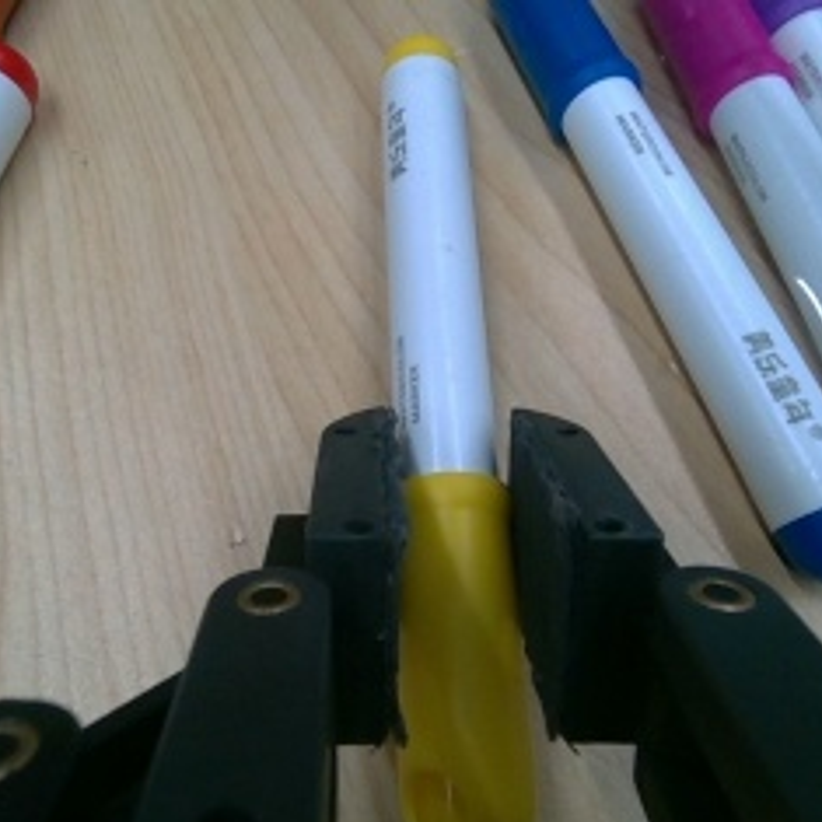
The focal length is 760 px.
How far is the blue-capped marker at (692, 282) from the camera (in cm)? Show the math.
Physical size ≈ 1.4 cm
Endpoints: (654, 303), (740, 257)
Size in the image = sqrt((740 - 654)^2 + (303 - 257)^2) = 98 px
Depth = focal length * physical size / size in the image = 760 * 1.4 / 98 = 10.9 cm
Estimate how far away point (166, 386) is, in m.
0.122
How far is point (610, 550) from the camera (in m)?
0.070
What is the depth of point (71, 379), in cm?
12.2
